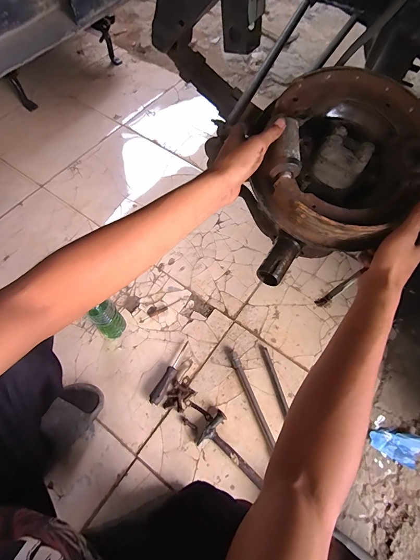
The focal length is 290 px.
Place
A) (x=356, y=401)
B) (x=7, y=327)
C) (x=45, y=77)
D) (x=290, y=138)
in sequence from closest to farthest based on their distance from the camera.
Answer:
1. (x=7, y=327)
2. (x=356, y=401)
3. (x=290, y=138)
4. (x=45, y=77)

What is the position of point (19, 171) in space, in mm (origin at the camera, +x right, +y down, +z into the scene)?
(-631, -357, 973)

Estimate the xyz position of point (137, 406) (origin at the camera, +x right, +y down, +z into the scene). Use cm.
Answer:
(-17.3, 30.2, 70.2)

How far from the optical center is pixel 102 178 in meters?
0.983

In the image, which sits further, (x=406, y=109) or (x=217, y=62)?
(x=217, y=62)

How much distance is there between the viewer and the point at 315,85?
0.429 m

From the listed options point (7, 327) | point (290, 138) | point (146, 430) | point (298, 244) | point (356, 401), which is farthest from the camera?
point (146, 430)

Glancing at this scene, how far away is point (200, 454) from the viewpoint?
656 mm

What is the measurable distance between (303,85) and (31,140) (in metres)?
1.010

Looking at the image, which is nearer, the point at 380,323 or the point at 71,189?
the point at 380,323

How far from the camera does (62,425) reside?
62.6cm

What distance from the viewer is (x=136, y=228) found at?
1.100ft

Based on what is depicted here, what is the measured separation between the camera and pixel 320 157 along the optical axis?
17.23 inches

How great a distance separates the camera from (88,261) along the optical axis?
316 millimetres

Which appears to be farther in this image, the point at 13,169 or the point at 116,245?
the point at 13,169

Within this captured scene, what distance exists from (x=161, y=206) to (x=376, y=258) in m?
0.282

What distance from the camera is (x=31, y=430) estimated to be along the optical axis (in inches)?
16.78

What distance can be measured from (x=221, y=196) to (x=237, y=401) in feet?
1.725

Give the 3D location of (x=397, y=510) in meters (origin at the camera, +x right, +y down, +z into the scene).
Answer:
(0.400, 0.490, 0.628)

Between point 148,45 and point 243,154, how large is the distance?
130.9cm

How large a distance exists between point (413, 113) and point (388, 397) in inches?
24.75

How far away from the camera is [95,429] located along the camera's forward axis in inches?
26.59

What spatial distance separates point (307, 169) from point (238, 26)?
310 mm
